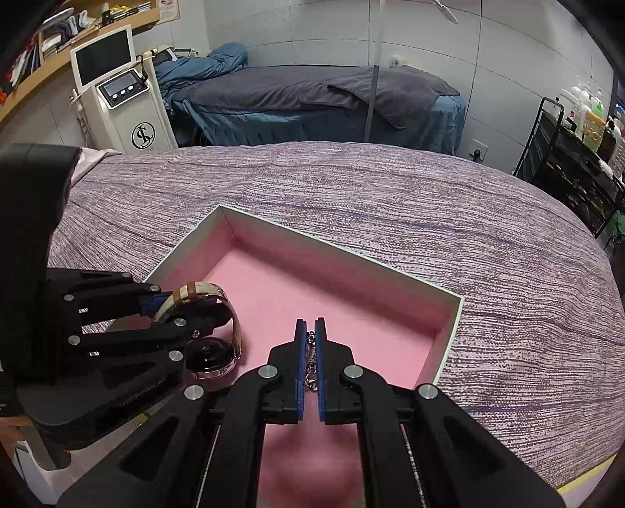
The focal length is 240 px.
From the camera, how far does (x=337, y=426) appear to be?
12.1 cm

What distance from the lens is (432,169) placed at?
0.260 m

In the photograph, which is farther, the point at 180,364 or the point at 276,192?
the point at 276,192

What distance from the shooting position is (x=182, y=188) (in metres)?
0.311

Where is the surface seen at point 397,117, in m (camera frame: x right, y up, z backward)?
(0.238, 0.402, -0.543)

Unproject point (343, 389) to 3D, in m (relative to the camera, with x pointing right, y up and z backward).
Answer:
(0.011, -0.044, -0.075)

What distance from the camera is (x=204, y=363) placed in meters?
0.126

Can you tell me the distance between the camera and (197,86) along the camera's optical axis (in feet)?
3.447

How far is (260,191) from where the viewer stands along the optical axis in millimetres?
272

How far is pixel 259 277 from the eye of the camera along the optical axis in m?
0.199

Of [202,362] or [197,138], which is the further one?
[197,138]

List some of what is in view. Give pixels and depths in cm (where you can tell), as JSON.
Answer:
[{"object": "grey blanket", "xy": [312, 90], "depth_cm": 60.6}, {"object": "screen", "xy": [121, 84]}, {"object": "rose-gold chain", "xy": [311, 351]}]

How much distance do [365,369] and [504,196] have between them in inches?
11.18

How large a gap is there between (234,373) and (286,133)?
33.19 inches

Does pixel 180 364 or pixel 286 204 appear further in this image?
pixel 286 204

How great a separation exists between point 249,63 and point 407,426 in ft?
7.326

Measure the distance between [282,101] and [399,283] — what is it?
2.719 ft

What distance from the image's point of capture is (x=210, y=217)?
0.613ft
